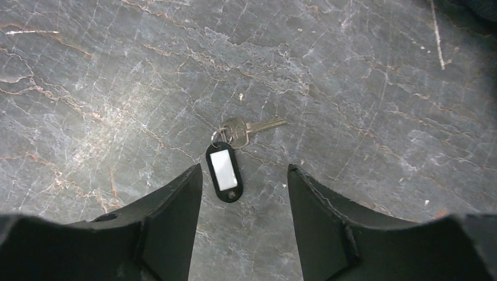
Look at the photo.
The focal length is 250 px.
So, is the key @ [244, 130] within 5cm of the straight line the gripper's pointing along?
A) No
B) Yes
B
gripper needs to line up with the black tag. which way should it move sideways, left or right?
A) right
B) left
B
